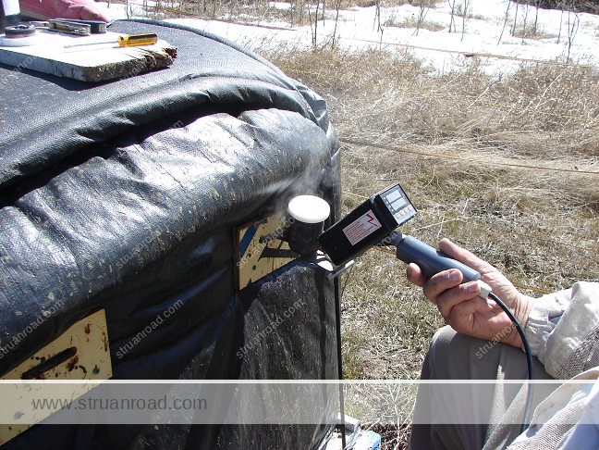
### Looking at this photo, what's the depth of the yellow-handled screwdriver? Round it.
~1.5 m

### What is the Euclidean distance between the spot at pixel (39,142) and the yellow-handled screwdriver @ (126,41)? Round it.
~0.4 m

### Kindly provide the distance between the spot at pixel (19,46) and the spot at pixel (91,346). Round it.
~0.6 m

### Need the farther of the spot at pixel (19,46) and the spot at pixel (91,346) from the camera.
The spot at pixel (19,46)

### how far away is the spot at pixel (39,142) from the camera in this shot
Round it.
~1.2 m

### How far away does the spot at pixel (59,373) sit from the point where this was shot? Round it.
~1.2 m

